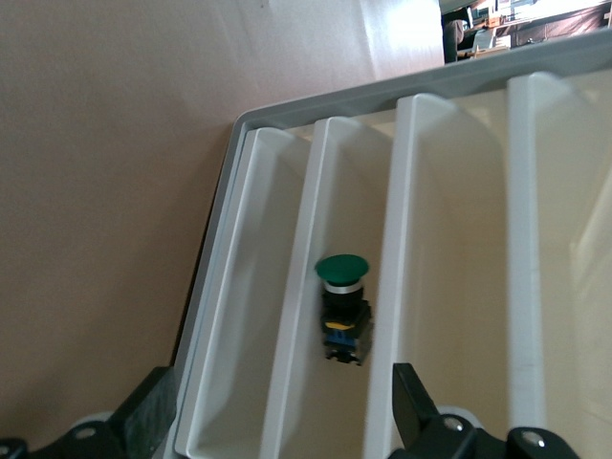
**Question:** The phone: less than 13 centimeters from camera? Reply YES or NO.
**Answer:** not in the image

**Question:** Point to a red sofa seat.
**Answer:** no red sofa seat in view

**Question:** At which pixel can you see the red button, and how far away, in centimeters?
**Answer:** not in view

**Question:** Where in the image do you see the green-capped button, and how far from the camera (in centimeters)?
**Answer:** 342,307, 26 centimeters

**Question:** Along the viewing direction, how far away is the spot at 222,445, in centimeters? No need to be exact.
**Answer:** about 26 centimeters

